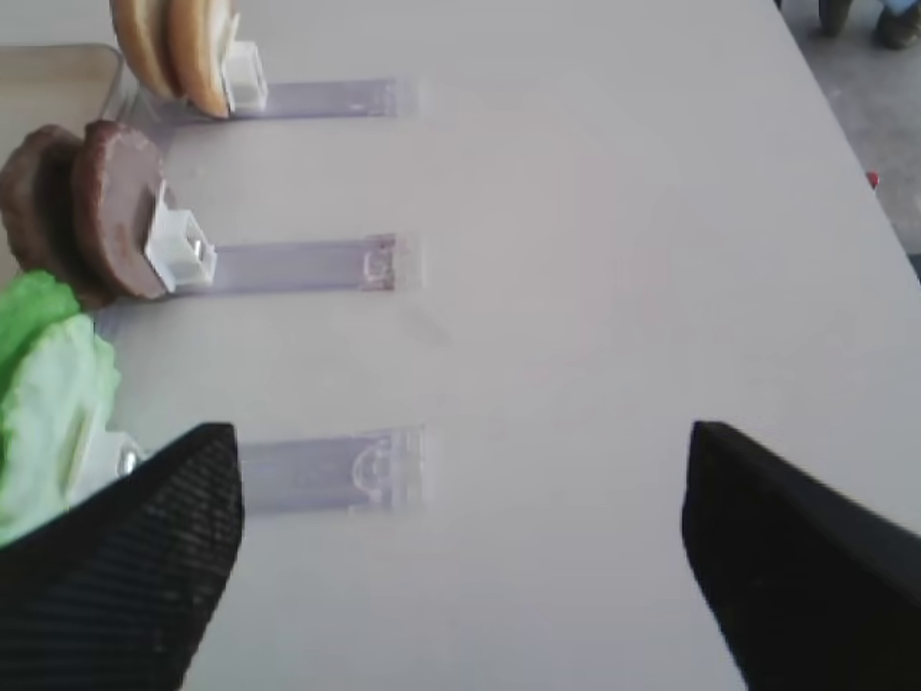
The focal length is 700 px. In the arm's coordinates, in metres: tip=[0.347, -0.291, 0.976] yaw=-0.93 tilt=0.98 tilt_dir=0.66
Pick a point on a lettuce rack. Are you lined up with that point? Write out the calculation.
Lettuce rack: at (334, 470)
Spot straight below the gripper: (476, 664)
Error right in the image ~ -0.066 m
Error up in the image ~ 0.082 m
Image right, in the arm's axes = (cos(yaw), sin(yaw)) = (cos(-0.93), sin(-0.93)) = (0.598, -0.802)
Image up, in the arm's axes = (-sin(yaw), cos(yaw)) = (0.802, 0.598)
Move = error right * image right + error up * image up = -0.066 * (0.598, -0.802) + 0.082 * (0.802, 0.598) = (0.026, 0.102) m
New position = tip + move = (0.347, -0.291) + (0.026, 0.102) = (0.373, -0.189) m
Distance to move = sqrt(0.026**2 + 0.102**2) = 0.105 m
Lined up (within 0.02 m)? 0.105 >= 0.02, so no
